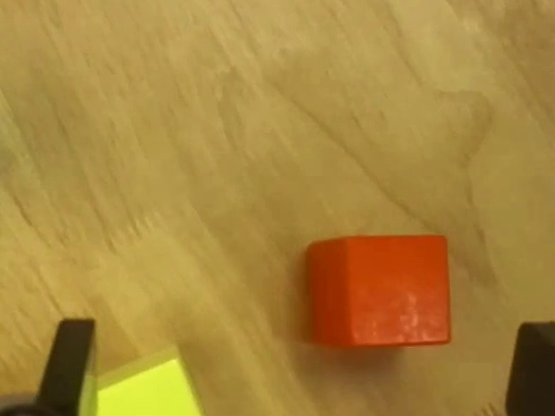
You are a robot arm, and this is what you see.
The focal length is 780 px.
Check the photo: how much farther is point (457, 29) than point (68, 14)? (Unit: mm)

43 mm

Compare the depth of point (475, 173) and point (96, 306). Which is farther?

point (475, 173)

How far away from the viewer does point (163, 78) sit? (Unit: mm)

246 mm

